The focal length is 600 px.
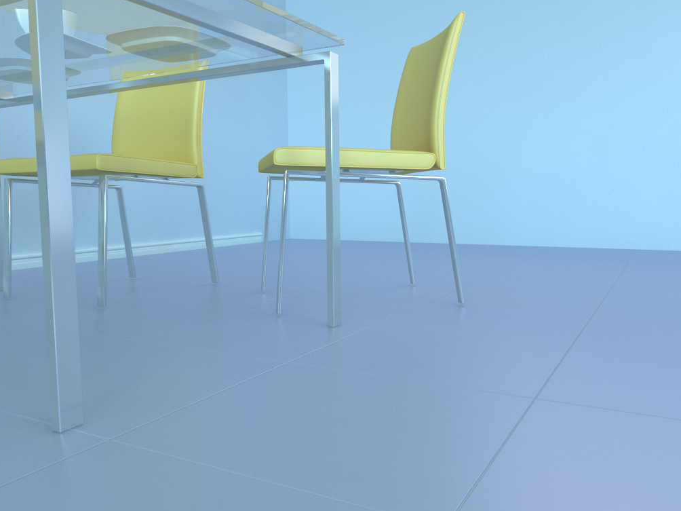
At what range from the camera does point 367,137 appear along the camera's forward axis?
12.1ft

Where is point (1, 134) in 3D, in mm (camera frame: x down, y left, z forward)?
(-468, 1305, 2321)

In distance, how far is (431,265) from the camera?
92.4 inches

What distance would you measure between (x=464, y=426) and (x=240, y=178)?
3.07m

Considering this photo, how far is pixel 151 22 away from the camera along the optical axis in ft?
3.51

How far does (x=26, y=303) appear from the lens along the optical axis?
157cm

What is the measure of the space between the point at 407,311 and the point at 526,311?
0.90ft

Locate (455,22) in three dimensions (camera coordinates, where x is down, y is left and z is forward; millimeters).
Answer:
(-551, -272, 1420)

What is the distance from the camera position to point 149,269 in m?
2.32

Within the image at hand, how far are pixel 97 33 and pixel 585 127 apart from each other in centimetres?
256

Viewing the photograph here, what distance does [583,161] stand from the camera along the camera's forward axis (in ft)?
10.0

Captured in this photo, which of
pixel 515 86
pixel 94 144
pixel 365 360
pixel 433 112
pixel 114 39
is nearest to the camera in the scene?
pixel 365 360

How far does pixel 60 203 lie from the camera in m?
0.68

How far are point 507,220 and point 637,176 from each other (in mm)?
673

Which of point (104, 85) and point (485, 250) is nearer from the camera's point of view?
point (104, 85)

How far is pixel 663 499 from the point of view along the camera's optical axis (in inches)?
20.5

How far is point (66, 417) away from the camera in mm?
694

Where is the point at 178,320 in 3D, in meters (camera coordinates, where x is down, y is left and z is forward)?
(0.14, 0.36, 1.33)

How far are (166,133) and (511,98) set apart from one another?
205 centimetres

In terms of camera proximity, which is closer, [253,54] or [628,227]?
[253,54]

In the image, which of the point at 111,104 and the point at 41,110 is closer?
the point at 41,110

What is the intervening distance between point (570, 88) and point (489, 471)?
9.46ft

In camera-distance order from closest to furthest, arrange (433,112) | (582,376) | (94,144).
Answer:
(582,376), (433,112), (94,144)
